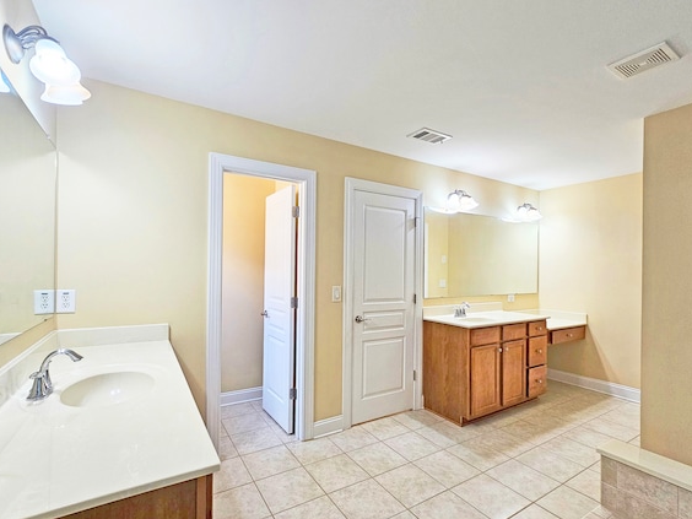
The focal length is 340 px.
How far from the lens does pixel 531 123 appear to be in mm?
2409

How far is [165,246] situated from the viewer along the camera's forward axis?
2065 millimetres

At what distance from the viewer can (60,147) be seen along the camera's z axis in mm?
1797

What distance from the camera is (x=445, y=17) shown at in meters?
1.42

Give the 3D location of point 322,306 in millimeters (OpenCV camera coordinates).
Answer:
(-188, 369, 2668)

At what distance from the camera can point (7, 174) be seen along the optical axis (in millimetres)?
1198

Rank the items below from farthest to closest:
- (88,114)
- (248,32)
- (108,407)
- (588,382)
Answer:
(588,382), (88,114), (248,32), (108,407)

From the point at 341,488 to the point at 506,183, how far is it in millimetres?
3585

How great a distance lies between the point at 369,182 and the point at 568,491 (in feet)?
8.16

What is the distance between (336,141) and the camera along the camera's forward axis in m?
2.75

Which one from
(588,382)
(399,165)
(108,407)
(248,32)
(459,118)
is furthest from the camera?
(588,382)

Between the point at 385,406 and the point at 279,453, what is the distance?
1.02 m

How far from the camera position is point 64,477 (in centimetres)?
72

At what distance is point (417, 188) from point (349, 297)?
1.28 meters

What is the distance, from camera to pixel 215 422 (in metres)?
2.21

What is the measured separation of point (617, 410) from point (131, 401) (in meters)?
4.02

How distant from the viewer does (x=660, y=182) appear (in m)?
2.06

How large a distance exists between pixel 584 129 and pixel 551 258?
2115 millimetres

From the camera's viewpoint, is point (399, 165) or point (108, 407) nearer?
point (108, 407)

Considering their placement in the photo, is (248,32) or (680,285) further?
(680,285)

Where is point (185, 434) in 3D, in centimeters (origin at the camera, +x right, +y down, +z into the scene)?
(-43, 47, 91)

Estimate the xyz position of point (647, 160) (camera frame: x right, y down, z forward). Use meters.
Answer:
(1.90, -0.62, 2.16)

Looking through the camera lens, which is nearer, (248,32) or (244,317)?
(248,32)
